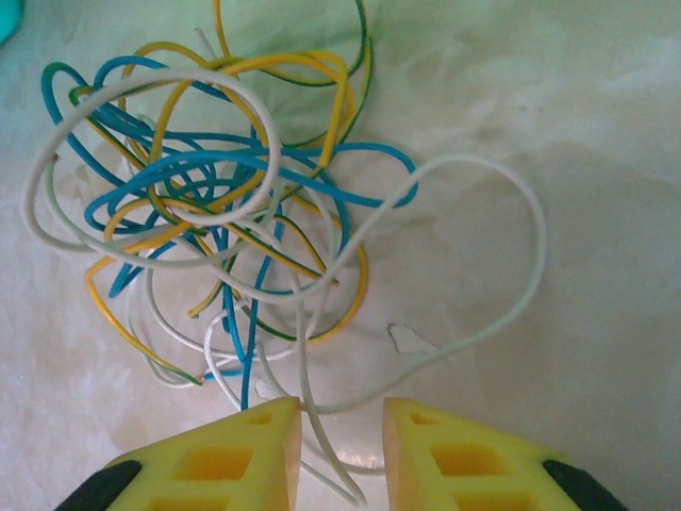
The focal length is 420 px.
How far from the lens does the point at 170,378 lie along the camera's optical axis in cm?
15.5

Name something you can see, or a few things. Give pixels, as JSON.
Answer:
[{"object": "cables", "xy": [213, 202]}, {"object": "free white strand", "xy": [302, 362]}]

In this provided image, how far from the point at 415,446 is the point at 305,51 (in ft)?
0.33

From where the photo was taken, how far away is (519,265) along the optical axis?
0.294ft

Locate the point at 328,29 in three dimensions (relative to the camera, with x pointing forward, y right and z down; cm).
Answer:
(11.9, -0.4, -6.6)

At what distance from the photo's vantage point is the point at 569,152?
0.09 meters

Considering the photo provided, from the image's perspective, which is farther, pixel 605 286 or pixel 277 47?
pixel 277 47

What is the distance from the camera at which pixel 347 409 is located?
11.1cm

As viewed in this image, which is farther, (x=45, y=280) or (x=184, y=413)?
(x=45, y=280)

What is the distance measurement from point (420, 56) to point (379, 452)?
0.329 ft

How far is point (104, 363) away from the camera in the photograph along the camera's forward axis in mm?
179

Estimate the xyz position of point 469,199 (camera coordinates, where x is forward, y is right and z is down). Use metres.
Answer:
(0.096, 0.030, -0.014)

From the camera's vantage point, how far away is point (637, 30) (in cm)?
7.9

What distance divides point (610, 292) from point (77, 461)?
22.2 cm

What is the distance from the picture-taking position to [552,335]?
3.38 inches

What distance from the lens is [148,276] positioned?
16.1cm

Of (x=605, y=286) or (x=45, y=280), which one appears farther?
(x=45, y=280)

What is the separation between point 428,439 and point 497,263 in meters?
0.04
